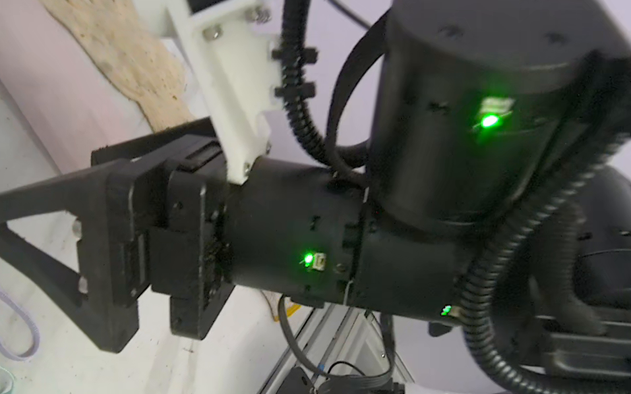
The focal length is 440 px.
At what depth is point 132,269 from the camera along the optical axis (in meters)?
0.158

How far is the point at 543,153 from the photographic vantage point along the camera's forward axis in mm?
145

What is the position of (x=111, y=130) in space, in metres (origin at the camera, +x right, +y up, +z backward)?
(-0.178, 0.052, -0.388)

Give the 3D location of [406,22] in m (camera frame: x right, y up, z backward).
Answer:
(0.025, 0.045, -0.131)

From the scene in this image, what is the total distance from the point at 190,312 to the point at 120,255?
3.6cm

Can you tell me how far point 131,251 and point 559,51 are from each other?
0.475 feet

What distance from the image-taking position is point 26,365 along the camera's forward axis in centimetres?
28.9

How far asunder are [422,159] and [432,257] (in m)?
0.047

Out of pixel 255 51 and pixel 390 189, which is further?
pixel 255 51

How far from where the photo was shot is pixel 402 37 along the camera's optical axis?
0.429 feet

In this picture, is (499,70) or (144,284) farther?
(144,284)

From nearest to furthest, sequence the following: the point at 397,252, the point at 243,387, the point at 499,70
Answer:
the point at 499,70 → the point at 397,252 → the point at 243,387

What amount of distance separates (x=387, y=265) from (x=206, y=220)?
7.3cm

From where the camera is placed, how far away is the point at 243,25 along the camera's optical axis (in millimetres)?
181

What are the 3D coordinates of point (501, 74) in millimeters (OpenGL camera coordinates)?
(48, 29, -122)

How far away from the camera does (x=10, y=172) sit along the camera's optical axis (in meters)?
0.342

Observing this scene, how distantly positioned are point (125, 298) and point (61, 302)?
2.9cm

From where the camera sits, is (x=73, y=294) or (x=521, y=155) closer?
(x=521, y=155)

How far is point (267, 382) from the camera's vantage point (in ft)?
1.520

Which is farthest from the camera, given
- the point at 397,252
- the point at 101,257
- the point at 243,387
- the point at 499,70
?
the point at 243,387

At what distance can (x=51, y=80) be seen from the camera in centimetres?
36.4

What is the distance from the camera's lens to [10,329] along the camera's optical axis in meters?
0.292

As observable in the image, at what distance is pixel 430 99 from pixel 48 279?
0.150 meters
